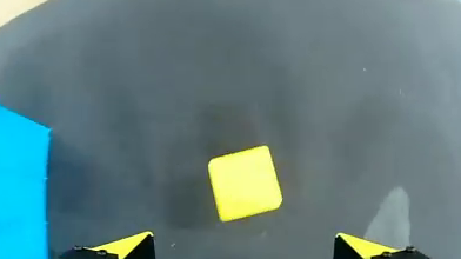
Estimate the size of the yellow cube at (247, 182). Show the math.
Actual size ≈ 3.1 cm
Endpoints: (213, 191), (275, 175)
Apparent size = √((275 - 213)² + (191 - 175)²) = 64 px
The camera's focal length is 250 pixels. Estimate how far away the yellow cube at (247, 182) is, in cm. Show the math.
Distance from the camera = focal length · actual size / apparent size = 250 · 3.1 / 64 = 12.1 cm
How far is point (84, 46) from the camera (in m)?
0.169
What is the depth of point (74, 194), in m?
0.144
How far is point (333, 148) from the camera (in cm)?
15.3
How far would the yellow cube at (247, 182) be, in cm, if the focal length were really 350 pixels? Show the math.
Distance from the camera = focal length · actual size / apparent size = 350 · 3.1 / 64 = 17.0 cm
